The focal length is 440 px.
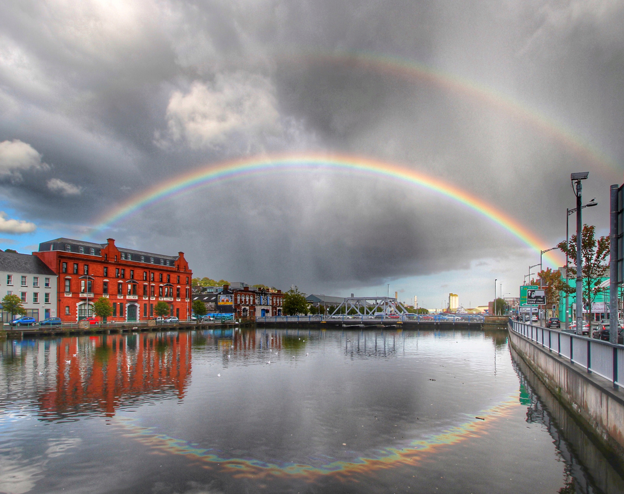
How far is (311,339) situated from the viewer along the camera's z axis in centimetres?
7031

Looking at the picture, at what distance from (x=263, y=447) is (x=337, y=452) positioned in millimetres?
2365

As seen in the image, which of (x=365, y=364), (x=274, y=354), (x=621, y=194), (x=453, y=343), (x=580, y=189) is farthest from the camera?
(x=453, y=343)

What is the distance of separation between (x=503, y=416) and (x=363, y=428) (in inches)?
249

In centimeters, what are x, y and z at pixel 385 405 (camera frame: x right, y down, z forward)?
(331, 715, 1969)

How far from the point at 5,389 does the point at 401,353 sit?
1382 inches

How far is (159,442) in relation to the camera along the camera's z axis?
14.1 meters

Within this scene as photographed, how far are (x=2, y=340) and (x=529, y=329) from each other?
61250 mm

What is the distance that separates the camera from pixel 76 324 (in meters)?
74.4

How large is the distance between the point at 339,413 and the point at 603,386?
960 centimetres

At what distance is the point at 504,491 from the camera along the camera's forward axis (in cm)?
1045

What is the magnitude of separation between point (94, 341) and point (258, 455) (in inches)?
2058

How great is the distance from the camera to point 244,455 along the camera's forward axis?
13062 millimetres

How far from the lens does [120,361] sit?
35.2 metres

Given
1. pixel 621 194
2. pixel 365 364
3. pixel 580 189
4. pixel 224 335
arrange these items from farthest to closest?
pixel 224 335 > pixel 365 364 > pixel 580 189 > pixel 621 194

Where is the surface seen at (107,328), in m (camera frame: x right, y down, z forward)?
(-34.64, 13.83, 73.75)

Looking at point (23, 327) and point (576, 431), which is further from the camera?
point (23, 327)

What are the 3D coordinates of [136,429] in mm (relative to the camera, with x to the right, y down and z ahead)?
(-6274, 6527, 15547)

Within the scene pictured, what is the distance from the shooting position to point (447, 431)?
15547 mm

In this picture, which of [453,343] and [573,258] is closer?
[573,258]

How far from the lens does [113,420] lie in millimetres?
16812

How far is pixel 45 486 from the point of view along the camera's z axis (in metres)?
10.8
